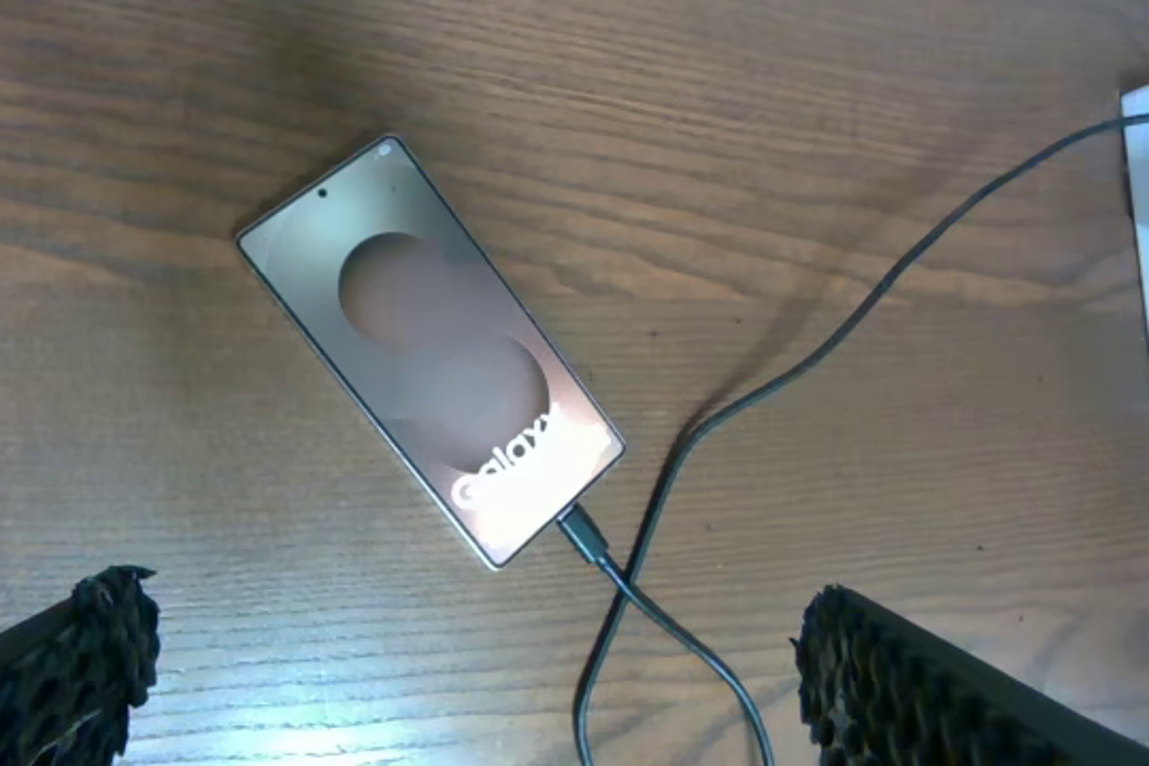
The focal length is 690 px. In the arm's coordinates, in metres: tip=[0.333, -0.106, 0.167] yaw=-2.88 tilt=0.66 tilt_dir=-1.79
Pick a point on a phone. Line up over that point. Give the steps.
Phone: pixel (367, 256)
Spot straight below the gripper: (315, 525)
Offset right in the image ≈ 0.014 m
Offset up in the image ≈ 0.103 m
Image right, in the arm's axes = (cos(yaw), sin(yaw)) = (cos(-2.88), sin(-2.88)) = (-0.966, -0.259)
Image up, in the arm's axes = (-sin(yaw), cos(yaw)) = (0.259, -0.966)
Move = offset right × image right + offset up × image up = 0.014 × (-0.966, -0.259) + 0.103 × (0.259, -0.966) = (0.013, -0.103) m
Target = tip + move = (0.333, -0.106) + (0.013, -0.103) = (0.346, -0.209) m
Length of the move = √(0.013² + (-0.103)²) = 0.104 m
Lined up already (within 0.02 m)? 0.104 ≥ 0.02, so no
